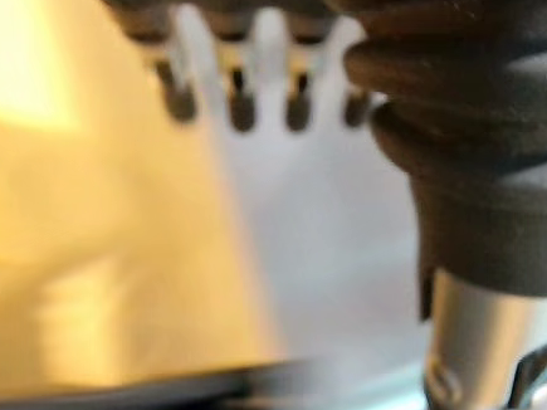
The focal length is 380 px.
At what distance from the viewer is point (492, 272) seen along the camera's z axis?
0.204 ft

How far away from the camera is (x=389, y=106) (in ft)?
0.224

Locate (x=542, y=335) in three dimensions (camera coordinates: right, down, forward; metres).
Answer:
(0.045, 0.022, 0.066)

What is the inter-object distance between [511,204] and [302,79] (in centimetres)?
10.4

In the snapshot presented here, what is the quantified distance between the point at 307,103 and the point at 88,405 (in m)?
0.128

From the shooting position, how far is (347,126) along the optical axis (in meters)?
0.184

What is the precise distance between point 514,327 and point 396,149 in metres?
0.035

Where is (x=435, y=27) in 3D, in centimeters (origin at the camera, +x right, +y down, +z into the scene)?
(2.2, -2.4, 5.3)

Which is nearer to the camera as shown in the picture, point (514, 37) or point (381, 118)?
point (514, 37)

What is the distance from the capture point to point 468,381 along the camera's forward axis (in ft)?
0.245

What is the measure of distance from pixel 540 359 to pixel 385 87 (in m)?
0.055

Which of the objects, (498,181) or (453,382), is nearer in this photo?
(498,181)

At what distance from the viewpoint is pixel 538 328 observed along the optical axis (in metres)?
0.065

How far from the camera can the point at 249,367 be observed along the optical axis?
0.442ft

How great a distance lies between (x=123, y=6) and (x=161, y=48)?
0.025 m

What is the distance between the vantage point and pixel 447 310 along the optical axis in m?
0.071

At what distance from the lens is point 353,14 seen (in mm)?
70

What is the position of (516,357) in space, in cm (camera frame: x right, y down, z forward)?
(4.2, 2.7, 6.9)

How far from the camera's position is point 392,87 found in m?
0.062
